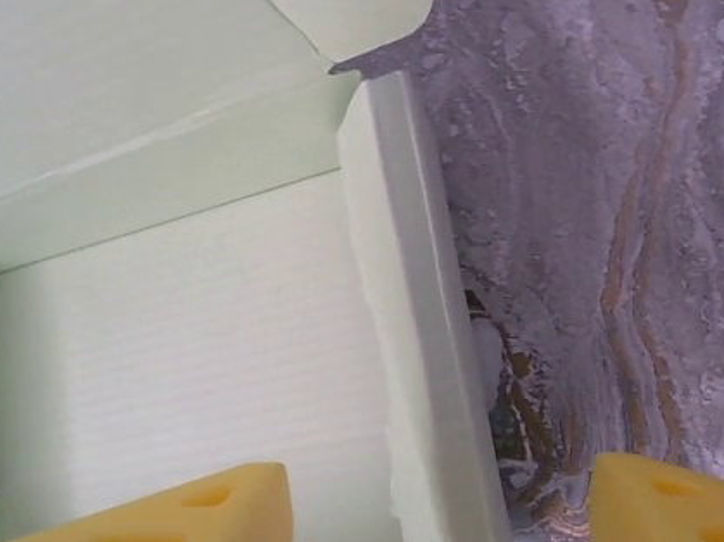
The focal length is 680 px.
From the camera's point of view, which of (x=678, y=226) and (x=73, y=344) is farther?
(x=73, y=344)

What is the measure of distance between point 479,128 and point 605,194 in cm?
3.3

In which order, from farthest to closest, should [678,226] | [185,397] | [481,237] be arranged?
[185,397]
[481,237]
[678,226]

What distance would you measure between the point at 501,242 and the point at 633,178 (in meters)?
0.033

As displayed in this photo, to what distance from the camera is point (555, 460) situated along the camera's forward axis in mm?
149

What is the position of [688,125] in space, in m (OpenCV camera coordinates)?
(0.068, -0.031, 0.133)

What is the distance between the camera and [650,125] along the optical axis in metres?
0.137

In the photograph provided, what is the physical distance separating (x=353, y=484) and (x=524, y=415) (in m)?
0.046

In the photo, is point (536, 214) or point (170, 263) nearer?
point (536, 214)

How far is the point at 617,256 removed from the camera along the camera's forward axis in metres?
0.141

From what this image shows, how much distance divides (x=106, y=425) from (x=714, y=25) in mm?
184

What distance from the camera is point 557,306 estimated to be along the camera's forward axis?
14.8 centimetres

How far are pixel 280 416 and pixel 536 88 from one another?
0.102m

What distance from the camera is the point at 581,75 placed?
0.144 m

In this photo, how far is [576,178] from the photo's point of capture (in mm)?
145

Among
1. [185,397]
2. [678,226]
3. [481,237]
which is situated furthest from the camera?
[185,397]

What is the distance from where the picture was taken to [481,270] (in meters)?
0.157

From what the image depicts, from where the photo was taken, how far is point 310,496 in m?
0.173

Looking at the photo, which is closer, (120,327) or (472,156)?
(472,156)

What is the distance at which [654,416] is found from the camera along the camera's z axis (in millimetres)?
139

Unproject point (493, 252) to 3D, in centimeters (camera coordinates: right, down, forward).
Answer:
(3.1, -0.4, 15.5)

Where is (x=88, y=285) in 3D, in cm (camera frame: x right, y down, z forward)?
(-7.6, 0.4, 19.9)

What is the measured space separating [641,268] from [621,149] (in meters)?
0.026
